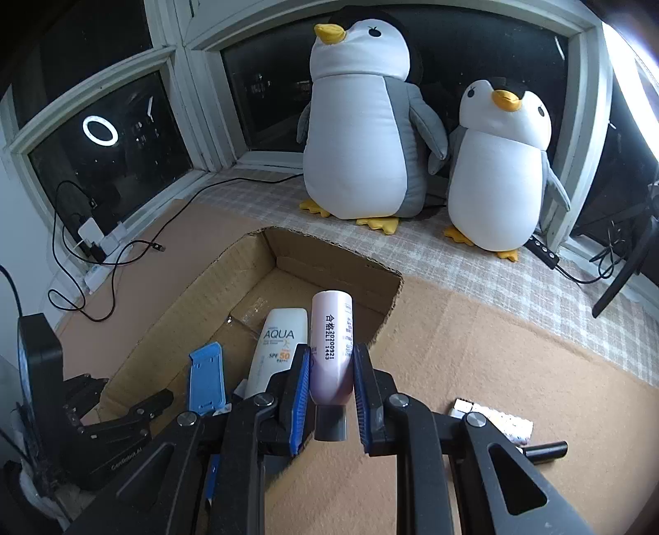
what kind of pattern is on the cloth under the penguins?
it has a grey and white checked pattern.
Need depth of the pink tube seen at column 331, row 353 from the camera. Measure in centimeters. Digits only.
11.0
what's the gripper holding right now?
it's holding a pale pink tube with a dark lower end between its jaws.
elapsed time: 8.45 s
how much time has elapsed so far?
8.45 s
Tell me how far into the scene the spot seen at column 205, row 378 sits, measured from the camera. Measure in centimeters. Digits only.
20.0
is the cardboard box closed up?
no, it's open
